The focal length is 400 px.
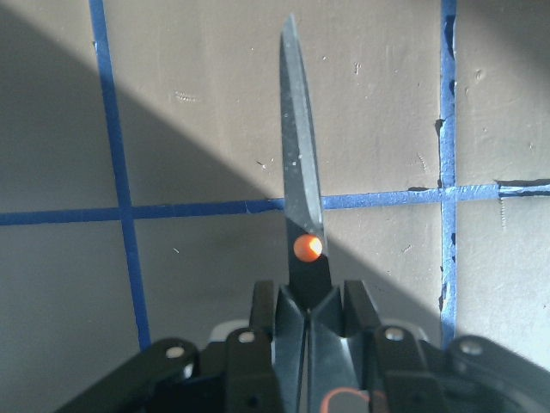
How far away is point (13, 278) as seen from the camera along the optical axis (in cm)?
30.4

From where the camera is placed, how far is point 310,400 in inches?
5.32

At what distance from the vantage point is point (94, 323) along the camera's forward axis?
0.305 metres

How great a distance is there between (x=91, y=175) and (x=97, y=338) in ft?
0.414

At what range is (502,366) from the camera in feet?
0.317

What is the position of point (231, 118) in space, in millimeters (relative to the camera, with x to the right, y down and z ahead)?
(-33, -60, 273)

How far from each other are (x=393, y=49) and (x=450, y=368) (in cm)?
22.2

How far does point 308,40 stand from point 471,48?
109 mm

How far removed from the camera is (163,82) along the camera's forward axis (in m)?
0.272

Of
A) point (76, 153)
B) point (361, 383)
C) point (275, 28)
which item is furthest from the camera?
point (76, 153)

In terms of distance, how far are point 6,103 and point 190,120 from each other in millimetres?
136

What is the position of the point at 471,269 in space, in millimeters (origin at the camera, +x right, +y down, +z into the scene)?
(136, 46, 281)

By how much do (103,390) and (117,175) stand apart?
220 millimetres

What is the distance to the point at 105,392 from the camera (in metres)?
0.089

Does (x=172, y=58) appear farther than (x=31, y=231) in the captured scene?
No

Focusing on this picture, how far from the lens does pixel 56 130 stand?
286 mm

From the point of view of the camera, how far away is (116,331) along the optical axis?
1.000ft

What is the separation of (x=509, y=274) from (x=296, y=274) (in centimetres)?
20.8

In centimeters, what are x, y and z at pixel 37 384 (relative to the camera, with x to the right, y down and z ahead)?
(-19.2, 14.2, 31.5)

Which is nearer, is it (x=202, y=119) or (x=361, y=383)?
(x=361, y=383)

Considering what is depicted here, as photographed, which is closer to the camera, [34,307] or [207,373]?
[207,373]

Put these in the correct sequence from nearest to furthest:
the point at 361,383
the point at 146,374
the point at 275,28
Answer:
the point at 146,374, the point at 361,383, the point at 275,28

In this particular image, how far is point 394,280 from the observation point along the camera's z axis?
0.286m
